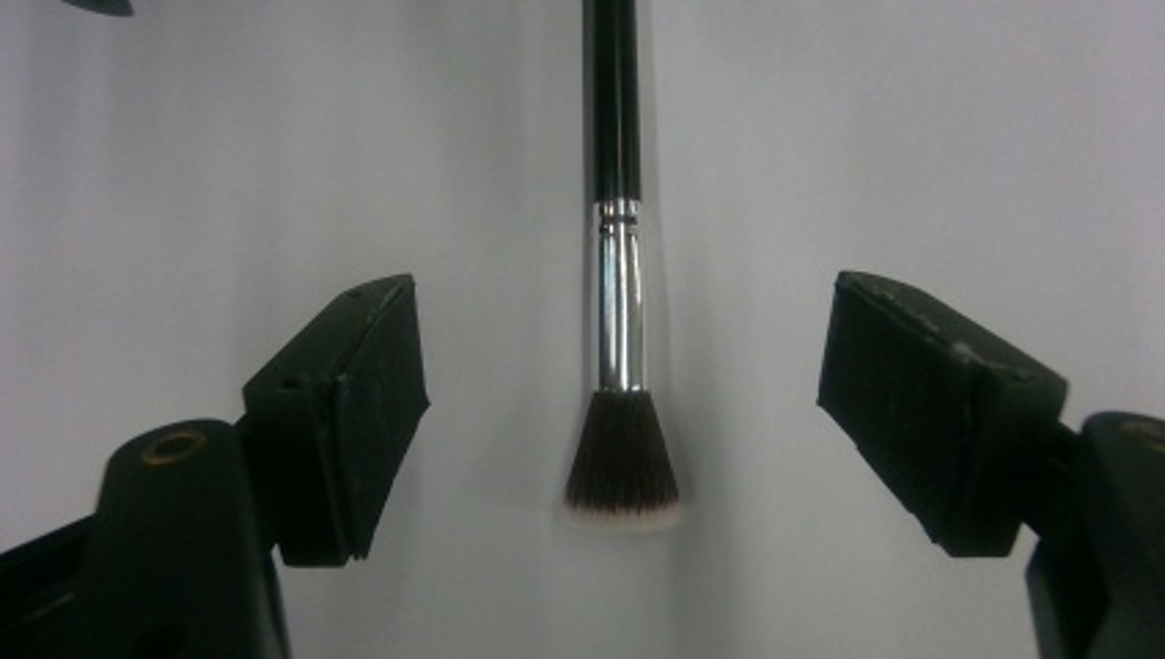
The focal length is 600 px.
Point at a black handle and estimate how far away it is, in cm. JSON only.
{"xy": [619, 179], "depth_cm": 15.4}
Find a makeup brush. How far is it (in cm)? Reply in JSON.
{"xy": [619, 484], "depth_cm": 13.0}
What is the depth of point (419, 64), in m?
0.162
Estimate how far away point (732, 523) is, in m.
0.148
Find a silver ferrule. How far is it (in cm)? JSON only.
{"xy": [619, 273], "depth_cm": 15.4}
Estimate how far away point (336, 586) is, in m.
0.146
